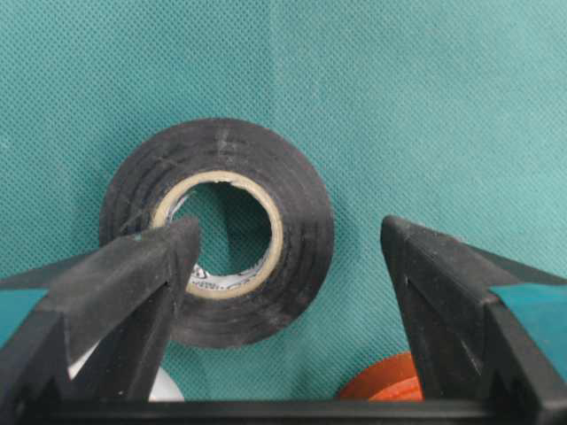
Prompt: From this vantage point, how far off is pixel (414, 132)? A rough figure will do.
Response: 0.18 metres

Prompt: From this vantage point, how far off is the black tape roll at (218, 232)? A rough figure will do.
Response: 0.18 metres

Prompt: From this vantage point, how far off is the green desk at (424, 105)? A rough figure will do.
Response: 0.18 metres

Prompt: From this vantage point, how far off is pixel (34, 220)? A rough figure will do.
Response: 0.18 metres

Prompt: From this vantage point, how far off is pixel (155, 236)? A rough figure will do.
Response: 0.13 metres

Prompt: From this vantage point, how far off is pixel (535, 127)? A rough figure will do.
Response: 0.18 metres

